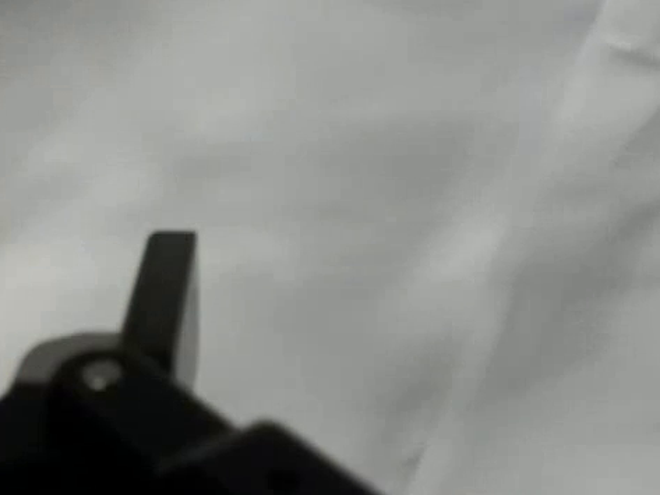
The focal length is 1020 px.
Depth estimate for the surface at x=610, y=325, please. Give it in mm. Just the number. 205
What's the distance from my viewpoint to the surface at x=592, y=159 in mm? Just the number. 195
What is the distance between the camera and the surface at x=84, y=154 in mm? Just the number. 199
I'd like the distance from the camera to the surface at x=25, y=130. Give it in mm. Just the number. 198
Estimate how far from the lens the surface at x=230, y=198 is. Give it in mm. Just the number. 201
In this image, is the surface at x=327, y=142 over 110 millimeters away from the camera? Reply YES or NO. YES
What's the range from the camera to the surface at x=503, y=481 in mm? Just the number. 210
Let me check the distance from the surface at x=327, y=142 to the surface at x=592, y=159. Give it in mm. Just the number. 51
